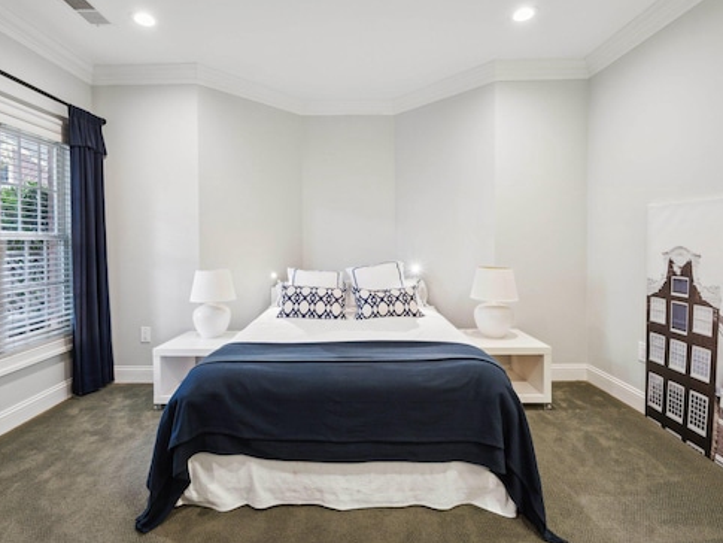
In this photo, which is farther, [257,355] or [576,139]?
[576,139]

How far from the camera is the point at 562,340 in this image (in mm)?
3342

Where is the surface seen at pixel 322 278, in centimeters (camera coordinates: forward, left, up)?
(336, 36, -5)

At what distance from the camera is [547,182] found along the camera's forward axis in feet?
10.6

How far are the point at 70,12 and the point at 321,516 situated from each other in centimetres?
335

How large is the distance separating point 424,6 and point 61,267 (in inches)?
129

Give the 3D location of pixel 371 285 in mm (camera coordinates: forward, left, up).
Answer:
(3275, -82, -114)

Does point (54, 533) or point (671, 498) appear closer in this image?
point (54, 533)

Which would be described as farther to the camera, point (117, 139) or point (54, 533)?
point (117, 139)

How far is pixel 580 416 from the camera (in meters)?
2.71

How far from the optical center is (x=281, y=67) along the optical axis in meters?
3.14

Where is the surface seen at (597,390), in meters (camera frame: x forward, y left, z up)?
(3.16, -1.89, -0.95)

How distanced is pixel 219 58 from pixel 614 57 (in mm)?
3098

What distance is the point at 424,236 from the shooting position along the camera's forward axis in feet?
12.4

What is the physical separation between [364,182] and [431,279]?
49.4 inches

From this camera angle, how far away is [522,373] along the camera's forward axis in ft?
10.2

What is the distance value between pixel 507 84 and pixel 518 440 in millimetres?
2781

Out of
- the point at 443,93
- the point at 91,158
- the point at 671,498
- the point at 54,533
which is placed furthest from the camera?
the point at 443,93

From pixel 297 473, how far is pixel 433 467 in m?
0.63

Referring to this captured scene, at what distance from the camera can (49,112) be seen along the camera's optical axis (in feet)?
8.77

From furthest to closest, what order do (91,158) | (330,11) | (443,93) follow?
1. (443,93)
2. (91,158)
3. (330,11)

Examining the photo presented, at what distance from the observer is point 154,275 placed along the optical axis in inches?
126

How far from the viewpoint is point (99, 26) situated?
8.17 feet
